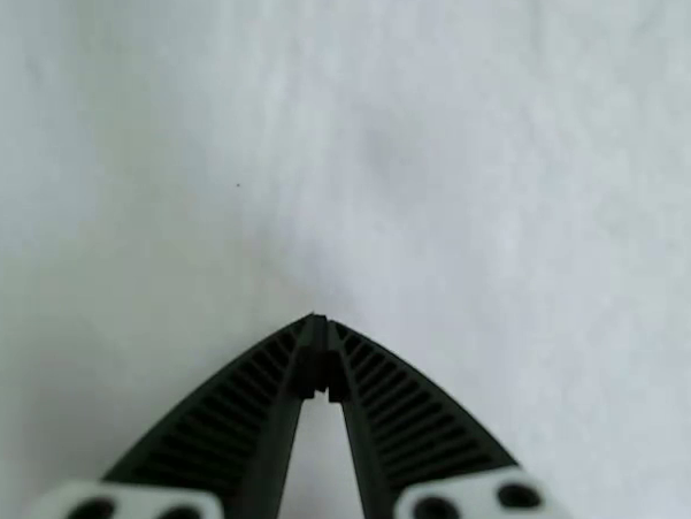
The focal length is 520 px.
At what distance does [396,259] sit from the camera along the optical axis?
13.8 centimetres

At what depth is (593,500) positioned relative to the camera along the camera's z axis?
0.432 ft

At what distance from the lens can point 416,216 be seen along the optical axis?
5.38 inches

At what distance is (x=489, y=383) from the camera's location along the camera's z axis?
13.5 centimetres

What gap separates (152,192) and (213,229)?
0.070ft

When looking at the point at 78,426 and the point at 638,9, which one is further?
the point at 78,426

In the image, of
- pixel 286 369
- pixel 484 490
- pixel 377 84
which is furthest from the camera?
pixel 377 84

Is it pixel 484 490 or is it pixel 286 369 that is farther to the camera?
pixel 286 369

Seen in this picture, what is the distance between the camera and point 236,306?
148 millimetres

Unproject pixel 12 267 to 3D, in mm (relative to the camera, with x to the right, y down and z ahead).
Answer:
(-103, 2, 162)

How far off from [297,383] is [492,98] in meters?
0.085

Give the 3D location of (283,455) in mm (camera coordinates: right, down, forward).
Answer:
(-12, 37, 99)

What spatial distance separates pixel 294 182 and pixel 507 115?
0.058m

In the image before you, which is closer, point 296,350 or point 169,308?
point 296,350

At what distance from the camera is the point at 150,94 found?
150 mm

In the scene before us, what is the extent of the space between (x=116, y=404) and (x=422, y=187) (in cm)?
11.1

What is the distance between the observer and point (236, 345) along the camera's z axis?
5.86 inches

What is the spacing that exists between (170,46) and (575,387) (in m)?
0.143

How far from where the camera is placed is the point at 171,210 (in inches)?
5.91

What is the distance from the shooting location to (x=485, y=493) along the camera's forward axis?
3.05 inches

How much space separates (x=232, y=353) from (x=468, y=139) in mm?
87

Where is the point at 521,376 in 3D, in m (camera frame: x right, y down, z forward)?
(0.045, 0.030, 0.134)

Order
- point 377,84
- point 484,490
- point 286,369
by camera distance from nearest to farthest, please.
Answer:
point 484,490
point 286,369
point 377,84
